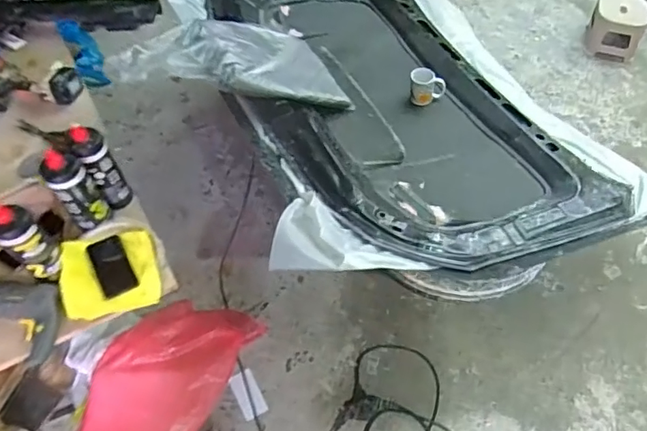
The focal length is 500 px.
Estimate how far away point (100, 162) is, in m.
1.22
